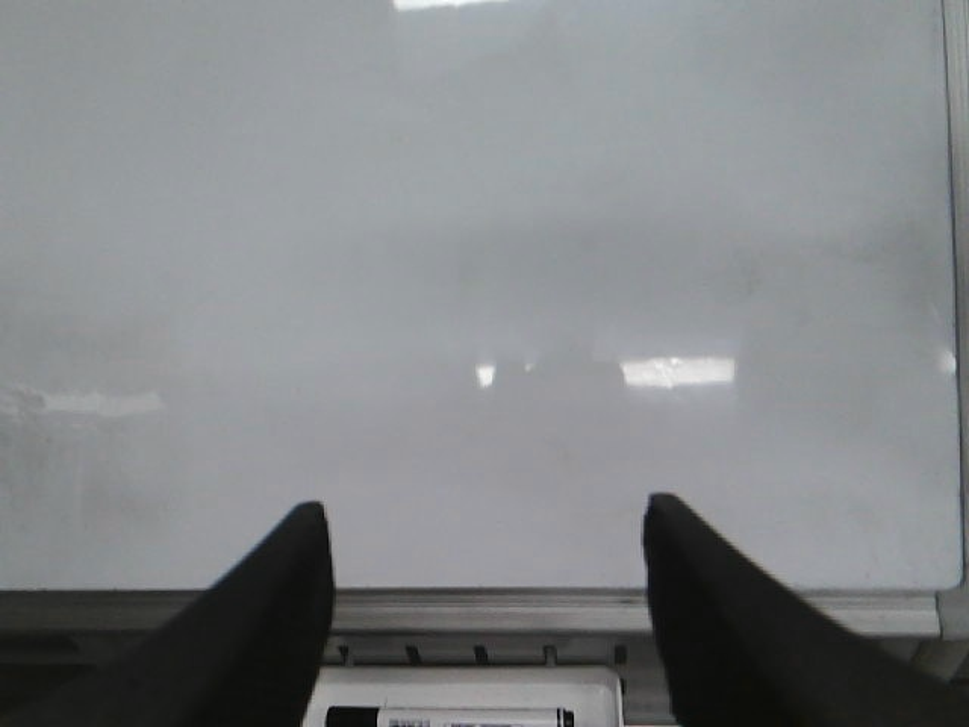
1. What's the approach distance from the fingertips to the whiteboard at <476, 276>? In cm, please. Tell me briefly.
Looking down the gripper's axis, the fingertips are behind the whiteboard at <476, 276> by 20.3 centimeters.
